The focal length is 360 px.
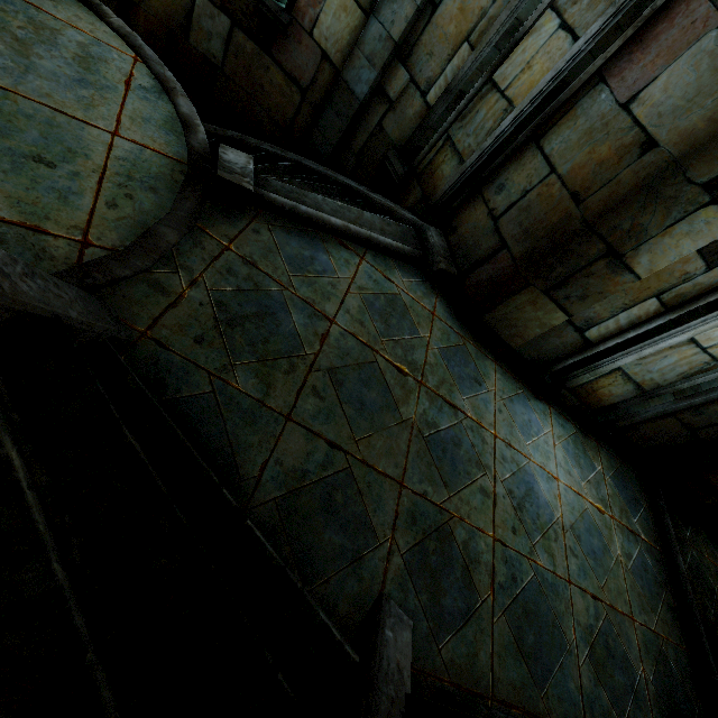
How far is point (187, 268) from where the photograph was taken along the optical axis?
2326mm

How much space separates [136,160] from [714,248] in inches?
168

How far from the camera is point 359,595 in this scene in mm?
2010

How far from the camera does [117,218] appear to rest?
2.20 meters

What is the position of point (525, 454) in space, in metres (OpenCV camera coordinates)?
(1.64, 0.94, 3.53)

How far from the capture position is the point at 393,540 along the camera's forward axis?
7.49 ft

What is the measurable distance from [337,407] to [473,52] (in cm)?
400

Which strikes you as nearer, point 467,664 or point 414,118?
point 467,664

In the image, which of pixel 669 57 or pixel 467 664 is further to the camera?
pixel 669 57

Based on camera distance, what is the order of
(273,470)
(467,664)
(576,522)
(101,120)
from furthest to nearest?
(576,522), (101,120), (467,664), (273,470)

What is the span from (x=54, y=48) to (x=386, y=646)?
433cm

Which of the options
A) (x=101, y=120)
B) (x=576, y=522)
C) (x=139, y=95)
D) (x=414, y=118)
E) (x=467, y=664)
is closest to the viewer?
(x=467, y=664)

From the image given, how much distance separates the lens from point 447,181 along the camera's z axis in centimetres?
418

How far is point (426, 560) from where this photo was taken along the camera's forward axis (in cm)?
236

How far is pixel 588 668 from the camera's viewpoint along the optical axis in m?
2.74

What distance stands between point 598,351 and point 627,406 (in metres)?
0.99

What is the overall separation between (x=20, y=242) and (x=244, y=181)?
4.60 ft

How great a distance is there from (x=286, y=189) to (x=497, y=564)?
11.6ft

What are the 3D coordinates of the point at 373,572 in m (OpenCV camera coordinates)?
(0.08, 1.26, 2.11)

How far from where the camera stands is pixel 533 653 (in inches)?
98.7

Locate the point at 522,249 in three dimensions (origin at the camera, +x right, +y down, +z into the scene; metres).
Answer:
(1.54, -1.03, 3.38)

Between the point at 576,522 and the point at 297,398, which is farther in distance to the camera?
the point at 576,522

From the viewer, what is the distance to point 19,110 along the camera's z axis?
2160 mm
